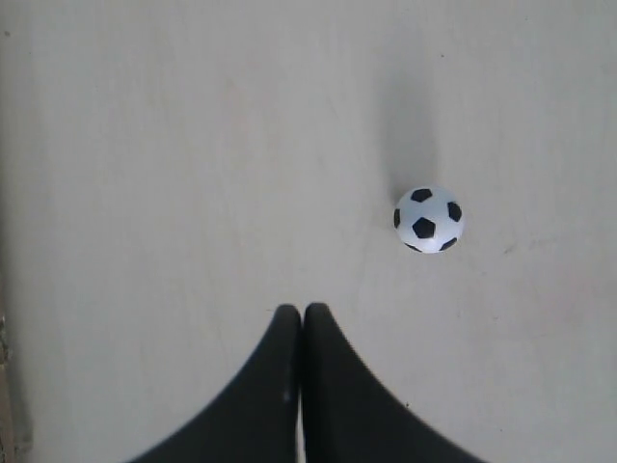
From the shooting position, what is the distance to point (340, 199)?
0.864ft

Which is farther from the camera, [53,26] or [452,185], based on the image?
[452,185]

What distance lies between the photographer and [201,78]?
9.91 inches

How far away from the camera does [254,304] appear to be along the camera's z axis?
0.835 feet

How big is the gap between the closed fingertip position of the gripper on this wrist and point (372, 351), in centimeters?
15.5

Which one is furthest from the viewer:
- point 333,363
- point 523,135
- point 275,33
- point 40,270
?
point 523,135

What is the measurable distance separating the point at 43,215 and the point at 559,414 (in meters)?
0.31

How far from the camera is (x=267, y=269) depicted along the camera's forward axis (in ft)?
0.84

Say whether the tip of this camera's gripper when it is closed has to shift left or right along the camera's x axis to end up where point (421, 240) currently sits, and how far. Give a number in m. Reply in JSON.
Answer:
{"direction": "right", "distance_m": 0.058}

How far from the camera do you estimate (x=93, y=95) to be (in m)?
0.24

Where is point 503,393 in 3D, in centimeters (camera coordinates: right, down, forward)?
(11.3, 10.4, 27.7)

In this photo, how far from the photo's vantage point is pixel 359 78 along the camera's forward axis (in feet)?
0.87

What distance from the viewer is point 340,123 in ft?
0.87

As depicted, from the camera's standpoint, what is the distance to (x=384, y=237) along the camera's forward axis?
0.27m

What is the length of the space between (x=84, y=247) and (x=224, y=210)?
7.1 centimetres

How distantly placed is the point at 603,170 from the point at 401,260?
0.455 feet

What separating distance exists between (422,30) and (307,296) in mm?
164

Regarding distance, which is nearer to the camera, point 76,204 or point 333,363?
point 333,363

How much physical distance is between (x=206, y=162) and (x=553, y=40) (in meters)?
0.22

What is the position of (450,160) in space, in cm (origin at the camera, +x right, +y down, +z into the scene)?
(8.3, -3.0, 27.4)

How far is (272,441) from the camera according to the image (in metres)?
0.06

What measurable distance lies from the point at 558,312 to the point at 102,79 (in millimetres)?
285

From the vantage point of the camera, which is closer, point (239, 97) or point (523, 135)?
point (239, 97)

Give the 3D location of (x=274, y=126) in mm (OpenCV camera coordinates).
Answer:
(-18, -46, 258)

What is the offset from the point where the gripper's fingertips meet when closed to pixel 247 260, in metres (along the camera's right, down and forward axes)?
(-0.032, -0.006, 0.134)

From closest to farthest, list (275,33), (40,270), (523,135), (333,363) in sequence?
(333,363), (40,270), (275,33), (523,135)

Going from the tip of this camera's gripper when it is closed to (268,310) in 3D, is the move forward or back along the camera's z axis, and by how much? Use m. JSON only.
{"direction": "forward", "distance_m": 0.136}
